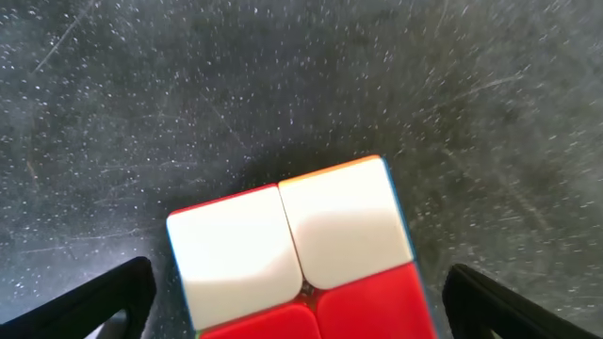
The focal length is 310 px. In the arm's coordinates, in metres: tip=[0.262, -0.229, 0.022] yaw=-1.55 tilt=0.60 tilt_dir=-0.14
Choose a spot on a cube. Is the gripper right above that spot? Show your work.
Cube: at (237, 263)
Going straight down, the gripper lands at: (300, 267)
Offset right in the image: about -0.017 m
Offset up in the image: about 0.006 m
Image right, in the arm's axes = (cos(yaw), sin(yaw)) = (cos(-1.55), sin(-1.55)) = (0.021, -1.000)
Image up, in the arm's axes = (-sin(yaw), cos(yaw)) = (1.000, 0.021)
Move = offset right * image right + offset up * image up = -0.017 * (0.021, -1.000) + 0.006 * (1.000, 0.021) = (0.006, 0.017) m
New position = tip + move = (0.262, -0.229) + (0.006, 0.017) = (0.268, -0.212) m
Distance to move = sqrt(0.006^2 + 0.017^2) = 0.018 m
Lined up (within 0.02 m)? 0.018 < 0.02, so yes
